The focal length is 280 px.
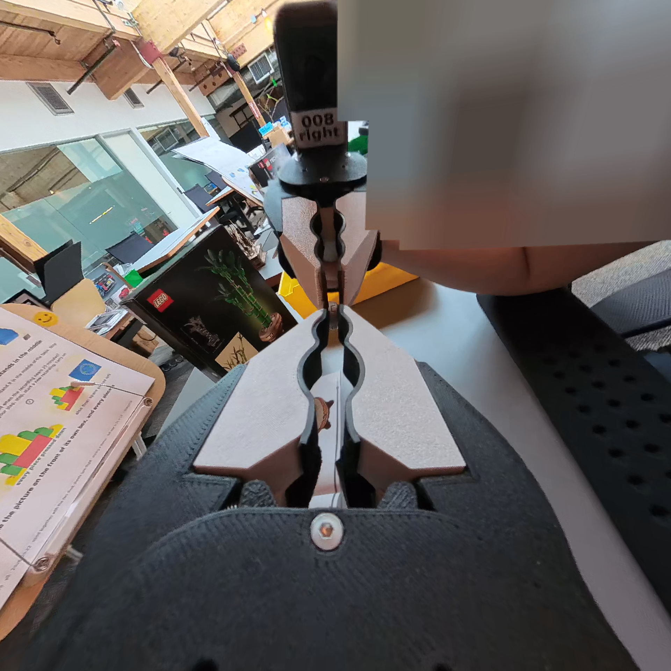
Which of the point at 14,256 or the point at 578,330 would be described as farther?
the point at 14,256

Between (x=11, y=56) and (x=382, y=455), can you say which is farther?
(x=11, y=56)

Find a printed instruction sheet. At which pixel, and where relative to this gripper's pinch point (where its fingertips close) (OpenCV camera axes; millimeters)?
(54,418), offset (-348, 117, 197)

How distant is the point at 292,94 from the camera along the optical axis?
0.630 ft

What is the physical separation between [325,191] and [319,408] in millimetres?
324

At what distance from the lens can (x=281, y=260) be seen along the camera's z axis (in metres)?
0.215

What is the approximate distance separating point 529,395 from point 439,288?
0.255m

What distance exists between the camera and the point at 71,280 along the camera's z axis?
61.37 inches

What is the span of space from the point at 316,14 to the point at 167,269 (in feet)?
1.156

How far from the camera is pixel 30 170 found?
151.96 inches

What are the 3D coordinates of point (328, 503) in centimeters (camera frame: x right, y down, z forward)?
(-0.8, 19.7, 33.0)

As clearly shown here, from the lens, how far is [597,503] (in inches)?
9.18

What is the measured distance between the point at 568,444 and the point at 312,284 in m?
0.282

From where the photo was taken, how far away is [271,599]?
0.043m

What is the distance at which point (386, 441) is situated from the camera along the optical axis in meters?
0.070

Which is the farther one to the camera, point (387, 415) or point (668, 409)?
point (668, 409)

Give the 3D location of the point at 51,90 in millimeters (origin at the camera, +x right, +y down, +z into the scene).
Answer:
(-4432, -3821, 4394)

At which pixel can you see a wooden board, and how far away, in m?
[106,345], 0.435 m

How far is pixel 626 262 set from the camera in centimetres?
112.8
